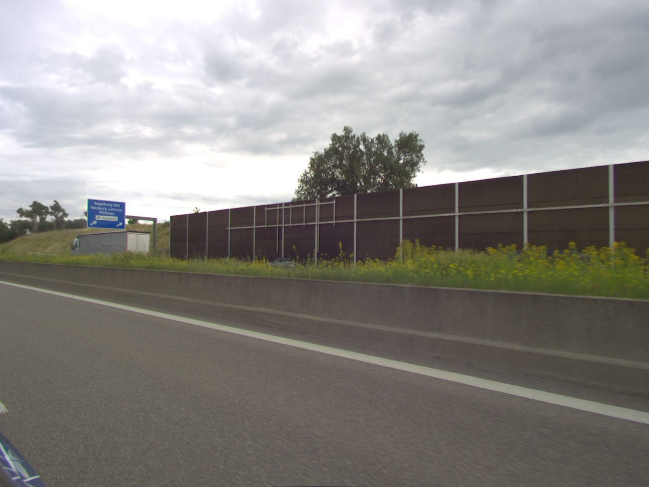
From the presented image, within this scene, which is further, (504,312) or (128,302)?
(128,302)

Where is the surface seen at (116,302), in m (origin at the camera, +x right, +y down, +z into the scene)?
(-5.91, 1.64, 11.42)

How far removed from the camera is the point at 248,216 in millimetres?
49127

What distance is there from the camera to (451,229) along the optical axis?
32.3 meters

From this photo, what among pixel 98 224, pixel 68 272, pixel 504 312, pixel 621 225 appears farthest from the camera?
pixel 98 224

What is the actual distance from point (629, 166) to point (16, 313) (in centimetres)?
3099

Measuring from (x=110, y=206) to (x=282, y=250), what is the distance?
3419 cm

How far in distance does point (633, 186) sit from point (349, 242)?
21.8 m

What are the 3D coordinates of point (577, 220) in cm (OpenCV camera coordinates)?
(1658, -143, 2677)

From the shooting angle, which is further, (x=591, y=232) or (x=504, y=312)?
(x=591, y=232)

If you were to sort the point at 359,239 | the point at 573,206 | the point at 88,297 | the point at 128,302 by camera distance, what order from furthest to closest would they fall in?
the point at 359,239, the point at 573,206, the point at 88,297, the point at 128,302

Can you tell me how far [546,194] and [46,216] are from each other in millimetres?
61067

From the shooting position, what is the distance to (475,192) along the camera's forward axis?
31149mm

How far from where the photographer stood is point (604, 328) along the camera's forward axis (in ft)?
14.1

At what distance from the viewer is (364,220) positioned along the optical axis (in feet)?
124

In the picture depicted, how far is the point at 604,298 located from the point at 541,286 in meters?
0.77

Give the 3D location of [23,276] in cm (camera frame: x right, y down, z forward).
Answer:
(-1445, 154, 1923)

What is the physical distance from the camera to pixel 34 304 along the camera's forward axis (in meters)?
11.3

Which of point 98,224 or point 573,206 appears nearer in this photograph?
point 573,206

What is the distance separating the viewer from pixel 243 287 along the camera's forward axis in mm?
8308

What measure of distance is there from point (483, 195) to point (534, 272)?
2636cm

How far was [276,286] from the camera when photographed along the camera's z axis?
25.1 feet

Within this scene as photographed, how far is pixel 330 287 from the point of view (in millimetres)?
6776
